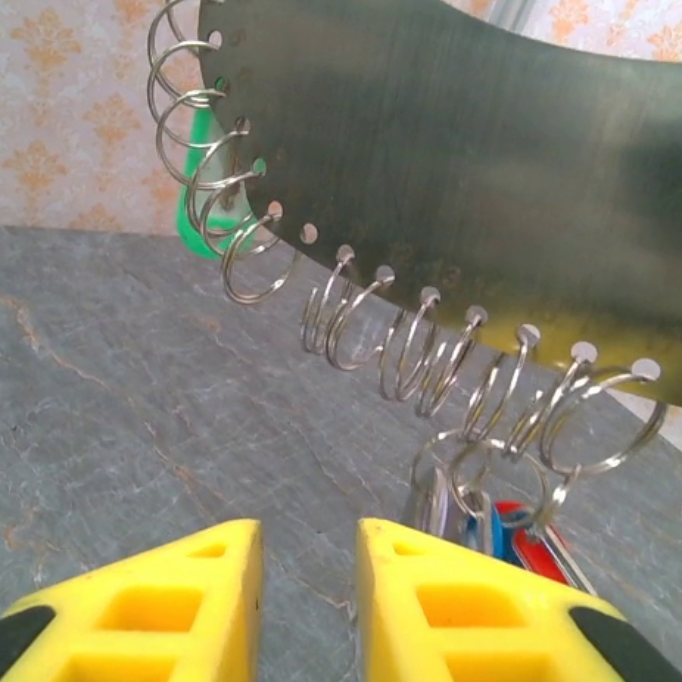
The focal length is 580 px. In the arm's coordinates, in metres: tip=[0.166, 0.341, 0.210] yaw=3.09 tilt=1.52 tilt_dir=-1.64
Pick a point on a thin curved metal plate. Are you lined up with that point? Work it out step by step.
Thin curved metal plate: at (581, 195)
Spot straight below the gripper: below the image
Error right in the image ≈ 0.026 m
Error up in the image ≈ 0.027 m
Image right, in the arm's axes = (cos(yaw), sin(yaw)) = (cos(3.09), sin(3.09)) = (-0.999, 0.052)
Image up, in the arm's axes = (-sin(yaw), cos(yaw)) = (-0.052, -0.999)
Move = error right × image right + error up × image up = 0.026 × (-0.999, 0.052) + 0.027 × (-0.052, -0.999) = (-0.027, -0.026) m
New position = tip + move = (0.166, 0.341) + (-0.027, -0.026) = (0.139, 0.315) m
Length of the move = √((-0.027)² + (-0.026)²) = 0.037 m
Lined up (within 0.02 m)? 0.037 ≥ 0.02, so no
